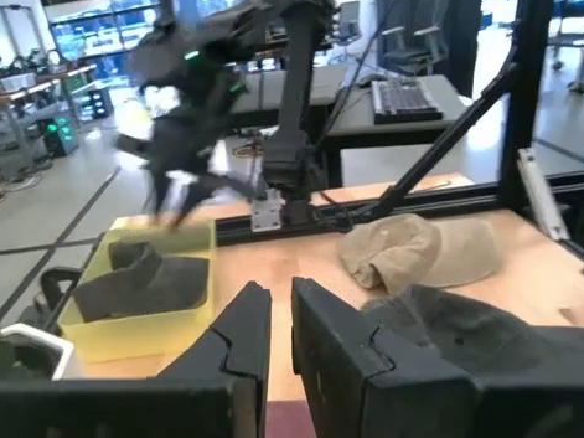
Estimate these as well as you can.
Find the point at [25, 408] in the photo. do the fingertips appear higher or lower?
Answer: Higher
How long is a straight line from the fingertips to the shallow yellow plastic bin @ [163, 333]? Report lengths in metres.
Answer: About 0.405m
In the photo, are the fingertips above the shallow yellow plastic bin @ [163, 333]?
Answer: Yes
